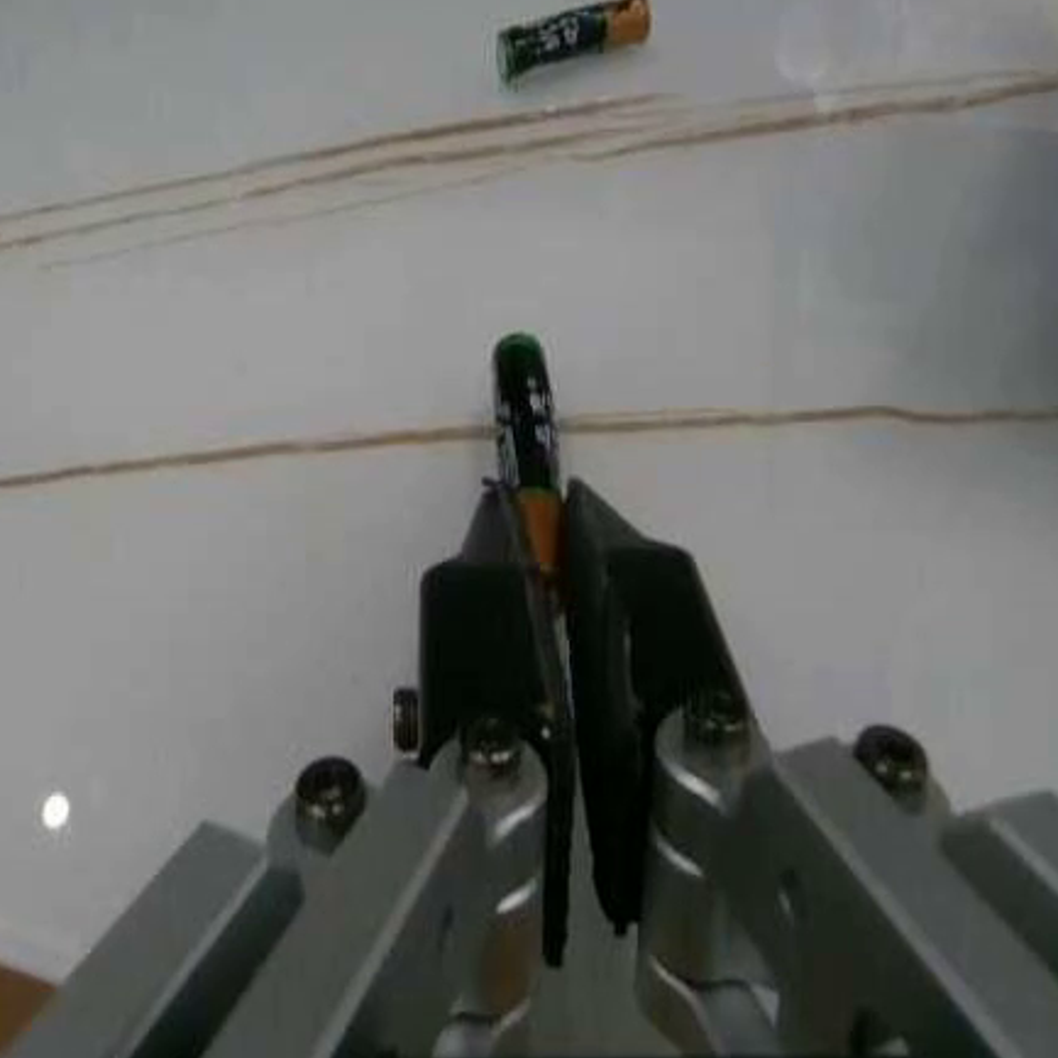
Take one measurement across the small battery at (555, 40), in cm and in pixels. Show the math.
Physical size: about 4.4 cm
Edges: (497, 58), (649, 12)
Size in the image = sqrt((649 - 497)^2 + (58 - 12)^2) = 159 px
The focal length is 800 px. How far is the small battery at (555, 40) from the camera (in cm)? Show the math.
Distance from the camera = focal length * physical size / size in the image = 800 * 4.4 / 159 = 22.1 cm
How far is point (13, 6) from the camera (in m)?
0.277
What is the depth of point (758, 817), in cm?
7.9
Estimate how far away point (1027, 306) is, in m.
0.158
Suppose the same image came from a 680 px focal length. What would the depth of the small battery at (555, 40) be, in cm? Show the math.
Distance from the camera = focal length * physical size / size in the image = 680 * 4.4 / 159 = 18.8 cm
